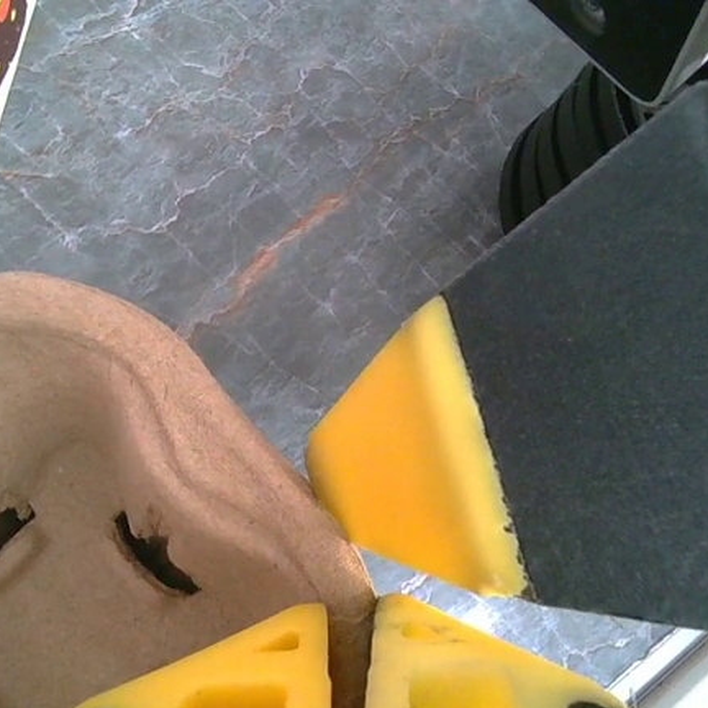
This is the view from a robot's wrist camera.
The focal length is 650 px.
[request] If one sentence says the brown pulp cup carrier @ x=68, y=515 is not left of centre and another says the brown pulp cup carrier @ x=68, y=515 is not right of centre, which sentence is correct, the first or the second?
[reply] The second
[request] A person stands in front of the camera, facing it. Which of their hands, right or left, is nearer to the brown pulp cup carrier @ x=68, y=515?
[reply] Right
